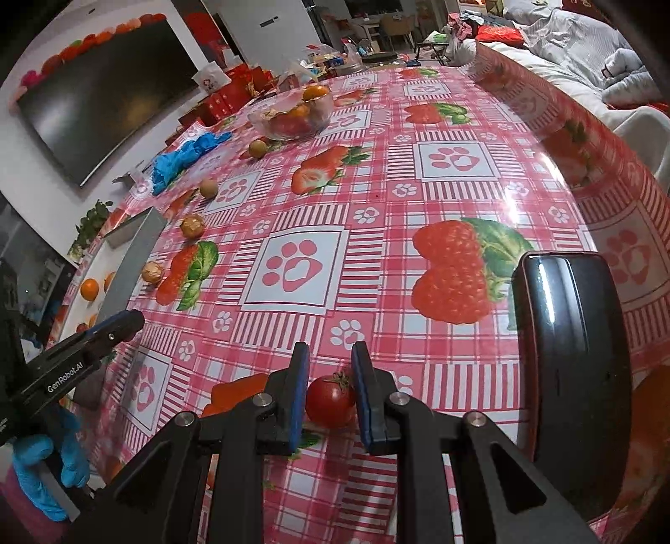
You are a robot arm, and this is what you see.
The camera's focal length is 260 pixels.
Operator: how much farther is the spot at pixel (331, 481) compared to the spot at pixel (467, 416)
(in cm) Round it. Say it as you would aloud.
Robot: four centimetres
Operator: Report the depth value at the spot at pixel (180, 202). (in cm) Round it. Say it as you would aloud.
Robot: thirty-five centimetres
Operator: How much larger is the depth of the spot at pixel (160, 304) than that of the spot at pixel (419, 493) in cm? Round it. Say it as you would aloud.
Robot: eighteen centimetres
Operator: Does the spot at pixel (221, 193) fall at a range of less than 60 centimetres from the camera? Reply YES or NO.
Robot: YES
Operator: Is the spot at pixel (333, 436) nearer than 6 centimetres to the camera or not? Reply YES or NO.
Robot: NO
Operator: Can you estimate how far the spot at pixel (419, 493) is from the spot at pixel (467, 416) in cm? Round it. Say it as you would aloud.
Robot: three centimetres
